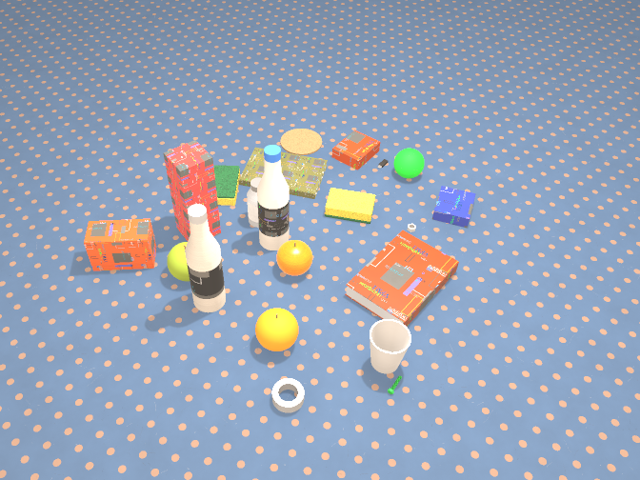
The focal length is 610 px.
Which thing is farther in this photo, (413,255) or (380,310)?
(413,255)

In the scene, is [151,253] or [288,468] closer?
[288,468]

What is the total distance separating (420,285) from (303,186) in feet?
1.17

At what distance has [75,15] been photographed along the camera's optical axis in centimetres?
186.5

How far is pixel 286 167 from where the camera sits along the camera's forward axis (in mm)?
1381

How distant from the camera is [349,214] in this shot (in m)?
1.28

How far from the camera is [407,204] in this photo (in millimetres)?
1335

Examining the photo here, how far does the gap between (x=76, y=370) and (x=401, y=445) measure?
21.63 inches

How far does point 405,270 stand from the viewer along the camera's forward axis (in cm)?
116.7

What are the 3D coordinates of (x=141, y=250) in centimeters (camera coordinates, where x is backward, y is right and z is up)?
(-114.0, -33.6, -1.9)

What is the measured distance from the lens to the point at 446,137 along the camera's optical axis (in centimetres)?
150.2

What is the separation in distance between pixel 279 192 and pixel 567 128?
0.82 metres

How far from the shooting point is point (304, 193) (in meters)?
1.33

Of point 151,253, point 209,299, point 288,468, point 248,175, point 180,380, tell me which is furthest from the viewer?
point 248,175

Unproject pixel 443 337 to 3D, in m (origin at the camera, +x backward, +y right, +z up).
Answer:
(-1.102, 0.218, -0.173)

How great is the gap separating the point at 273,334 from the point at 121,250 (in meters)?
0.35

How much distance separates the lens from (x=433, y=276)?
1.16m

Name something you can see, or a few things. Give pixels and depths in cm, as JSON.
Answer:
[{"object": "cup", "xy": [390, 342], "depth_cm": 105.8}, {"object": "box", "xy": [453, 207], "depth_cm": 129.5}, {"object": "coaster", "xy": [301, 141], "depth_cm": 146.6}]
